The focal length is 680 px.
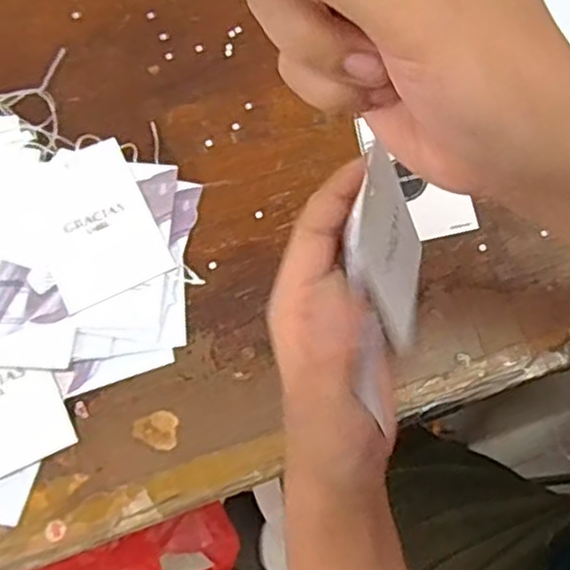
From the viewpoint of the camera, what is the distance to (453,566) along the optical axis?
1.709 ft

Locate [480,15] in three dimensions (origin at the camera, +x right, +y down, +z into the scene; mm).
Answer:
(49, -68, 160)

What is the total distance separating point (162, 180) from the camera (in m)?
0.443

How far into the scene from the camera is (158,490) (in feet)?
1.323

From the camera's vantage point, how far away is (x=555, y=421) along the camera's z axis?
1.026 meters

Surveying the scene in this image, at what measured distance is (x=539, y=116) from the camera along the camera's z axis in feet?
0.560

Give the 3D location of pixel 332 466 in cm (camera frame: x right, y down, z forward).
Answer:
(2.3, 7.3, 29.4)

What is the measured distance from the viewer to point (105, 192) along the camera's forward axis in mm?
438

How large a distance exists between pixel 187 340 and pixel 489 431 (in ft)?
2.428

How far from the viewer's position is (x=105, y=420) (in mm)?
418

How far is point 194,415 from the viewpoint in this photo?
0.409 m

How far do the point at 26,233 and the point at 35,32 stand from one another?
6.37 inches

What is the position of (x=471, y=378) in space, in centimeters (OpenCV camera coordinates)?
(10.6, 5.2, 38.0)

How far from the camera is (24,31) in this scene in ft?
1.652

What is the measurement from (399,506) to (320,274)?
1.050 feet
